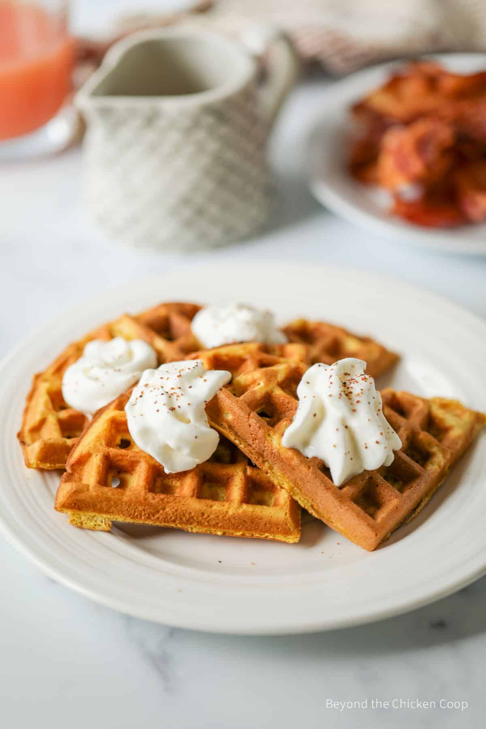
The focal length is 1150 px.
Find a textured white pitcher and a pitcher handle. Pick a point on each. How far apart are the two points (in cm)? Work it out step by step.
Textured white pitcher: pixel (183, 137), depth ≈ 54.5 cm
Pitcher handle: pixel (275, 66), depth ≈ 59.9 cm
Offset across the image ≈ 6.6 cm
Depth offset = 59.9 - 54.5 = 5.4 cm
Total distance = √(offset across the image² + depth offset²) = √(6.6² + 5.4²) = 8.5 cm
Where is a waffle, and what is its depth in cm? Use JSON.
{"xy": [169, 493], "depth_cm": 42.2}
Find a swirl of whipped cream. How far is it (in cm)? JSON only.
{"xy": [342, 420], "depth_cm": 41.3}
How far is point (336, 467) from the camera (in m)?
0.411
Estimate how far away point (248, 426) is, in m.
0.418
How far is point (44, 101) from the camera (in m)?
0.635
